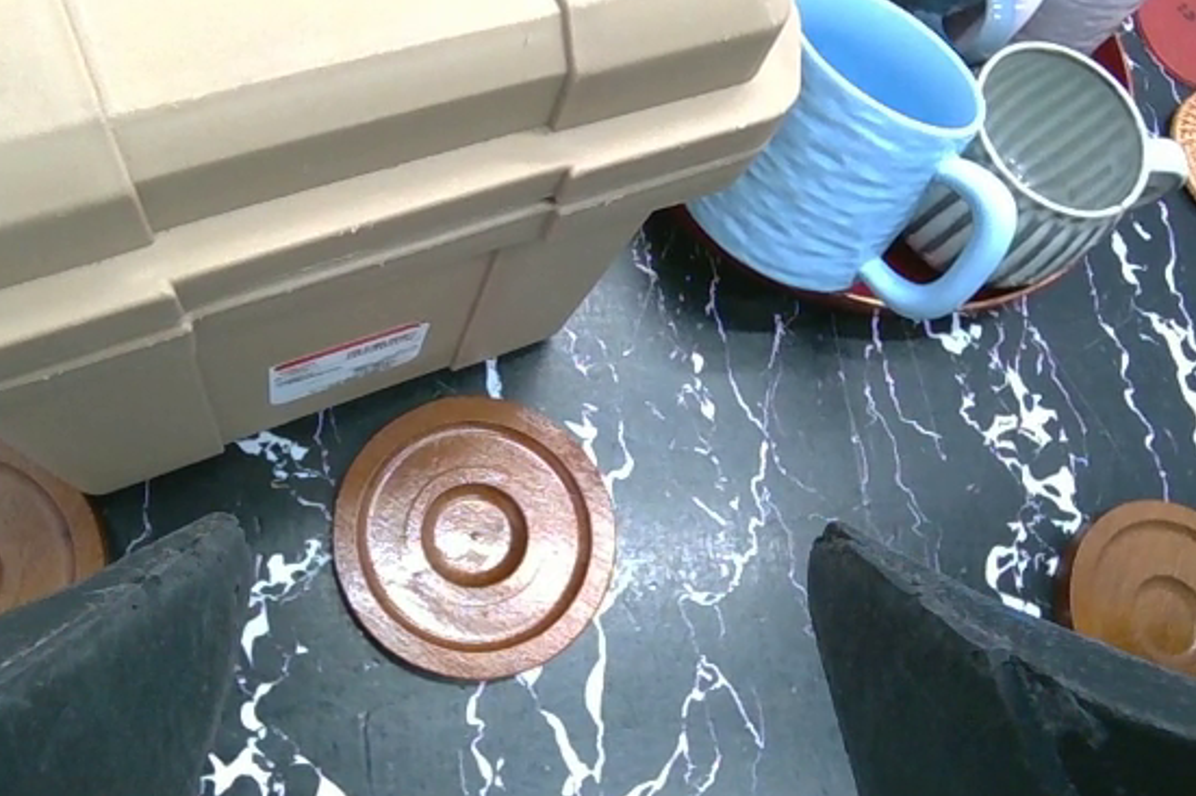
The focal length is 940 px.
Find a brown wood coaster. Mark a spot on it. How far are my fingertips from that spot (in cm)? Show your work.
Where the fingertips would meet: pixel (525, 533), depth ≈ 14.9 cm
Brown wood coaster: pixel (472, 504), depth ≈ 36.7 cm
Forward = object depth − fingertip depth = 36.7 − 14.9 = 21.8 cm
Right of the fingertips ≈ -2.4 cm
Down from the fingertips ≈ 1.5 cm
Straight-line distance = √(forward² + right² + down²) = √(21.8² + (-2.4)² + 1.5²) = 22.0 cm
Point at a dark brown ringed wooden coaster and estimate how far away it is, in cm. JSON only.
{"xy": [1162, 586], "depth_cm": 42.3}
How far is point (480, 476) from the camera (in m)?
0.37
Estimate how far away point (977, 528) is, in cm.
41.7
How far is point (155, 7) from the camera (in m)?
0.17
